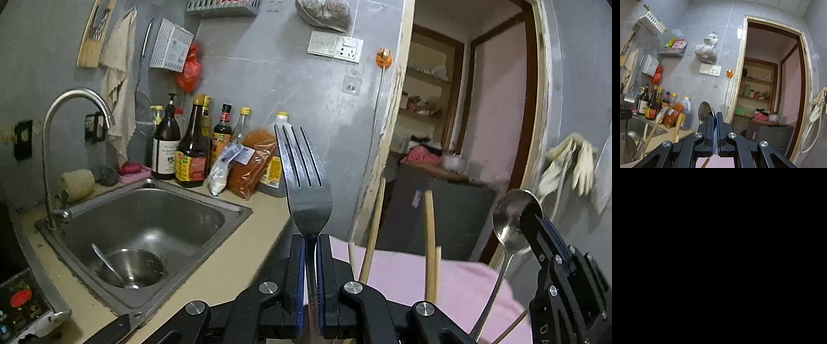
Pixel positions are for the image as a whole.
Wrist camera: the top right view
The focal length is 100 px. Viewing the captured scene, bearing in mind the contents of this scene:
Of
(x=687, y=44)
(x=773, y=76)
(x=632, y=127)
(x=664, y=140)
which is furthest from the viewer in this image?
(x=773, y=76)

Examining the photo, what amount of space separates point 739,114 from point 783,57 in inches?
57.73

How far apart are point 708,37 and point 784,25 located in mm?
896

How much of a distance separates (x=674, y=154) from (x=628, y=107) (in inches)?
5.95

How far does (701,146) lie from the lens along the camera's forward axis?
68 mm

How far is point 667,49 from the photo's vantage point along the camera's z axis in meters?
0.799

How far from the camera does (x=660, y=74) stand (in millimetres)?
808

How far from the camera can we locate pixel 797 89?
44.74 inches

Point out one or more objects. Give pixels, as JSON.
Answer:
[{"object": "spoon", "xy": [704, 112]}]

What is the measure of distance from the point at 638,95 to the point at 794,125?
1678mm

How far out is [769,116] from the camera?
1389mm

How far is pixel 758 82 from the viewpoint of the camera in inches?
83.77

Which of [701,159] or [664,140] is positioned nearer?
[701,159]

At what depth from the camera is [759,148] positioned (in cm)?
6.2

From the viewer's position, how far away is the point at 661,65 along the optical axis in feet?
2.943

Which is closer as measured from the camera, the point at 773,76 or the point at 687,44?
the point at 687,44

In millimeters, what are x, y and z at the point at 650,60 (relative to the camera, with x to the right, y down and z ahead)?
(-597, -206, 677)

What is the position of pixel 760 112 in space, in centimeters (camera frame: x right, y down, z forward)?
(71.9, 52.8, 179.1)
